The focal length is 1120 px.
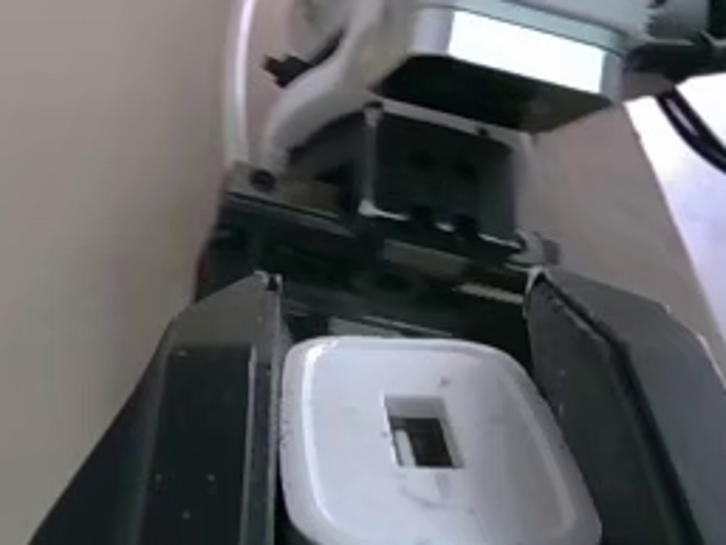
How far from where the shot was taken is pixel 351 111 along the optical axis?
0.811 feet

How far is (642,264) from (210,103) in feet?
0.473

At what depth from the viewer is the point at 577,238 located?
35.4cm

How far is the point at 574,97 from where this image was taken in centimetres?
21.3

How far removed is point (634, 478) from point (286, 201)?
0.173 metres

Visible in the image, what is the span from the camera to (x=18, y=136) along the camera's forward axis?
32.6 cm

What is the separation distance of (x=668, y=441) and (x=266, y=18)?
336 millimetres

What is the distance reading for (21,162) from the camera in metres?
0.319

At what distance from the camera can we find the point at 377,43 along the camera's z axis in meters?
0.218

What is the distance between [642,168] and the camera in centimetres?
38.2

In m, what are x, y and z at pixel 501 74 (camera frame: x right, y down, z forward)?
(0.025, -0.037, 0.206)

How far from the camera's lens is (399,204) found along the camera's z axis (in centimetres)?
23.7

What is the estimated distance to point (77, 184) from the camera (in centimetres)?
31.9

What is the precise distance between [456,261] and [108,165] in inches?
5.18

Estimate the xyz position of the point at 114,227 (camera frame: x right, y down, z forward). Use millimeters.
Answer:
(-70, -13, 312)

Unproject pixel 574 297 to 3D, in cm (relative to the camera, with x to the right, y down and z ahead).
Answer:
(1.7, 0.2, 9.2)
